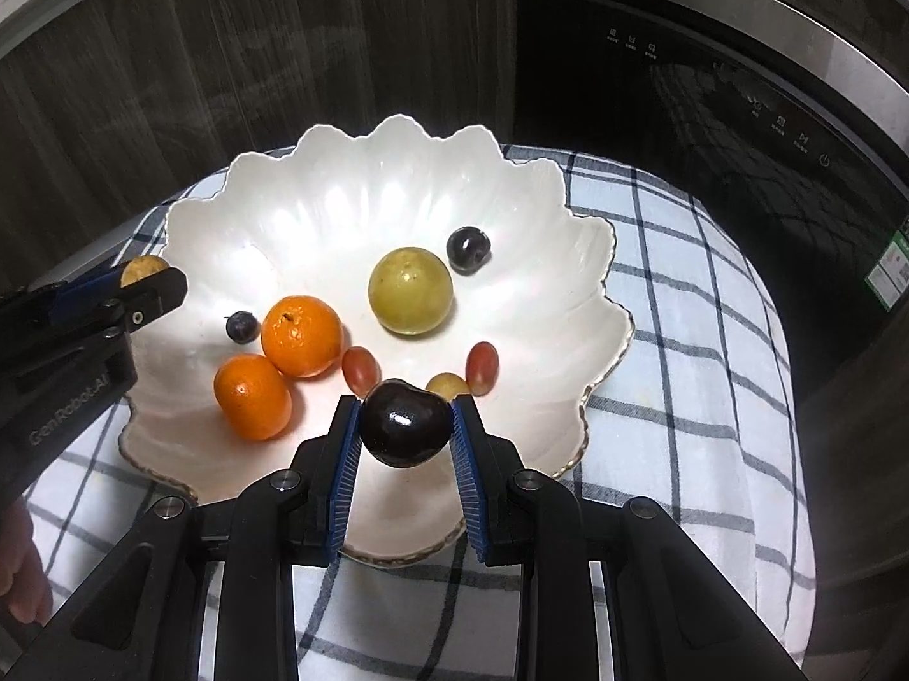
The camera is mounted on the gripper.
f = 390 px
Real dimensions only: which is smaller, the dark fruit at (x=404, y=423) or the green round fruit at (x=411, y=282)? -> dark fruit
Is the checked cloth at (x=691, y=423) on the right-hand or left-hand side of the green round fruit at (x=411, y=282) in this picture? -> right
Relative to the checked cloth at (x=691, y=423), is the white scalloped bowl at (x=309, y=219) on the left or the right in the image? -> left
Which way across the photo must the dark fruit at (x=404, y=423) be dragged so that it reaches the checked cloth at (x=691, y=423)? Answer right or left. -> right
On the screen, to get to the green round fruit at (x=411, y=282), which vertical direction does the dark fruit at (x=404, y=423) need to take? -> up
The dark fruit at (x=404, y=423) is fixed in place. Closer to the camera or farther from it: which way does the white scalloped bowl at (x=309, y=219) have to go to reach it? -> closer
If the robot picked up the checked cloth at (x=691, y=423) and carried it over to the green round fruit at (x=411, y=282), would it move up or down in the image? -> up
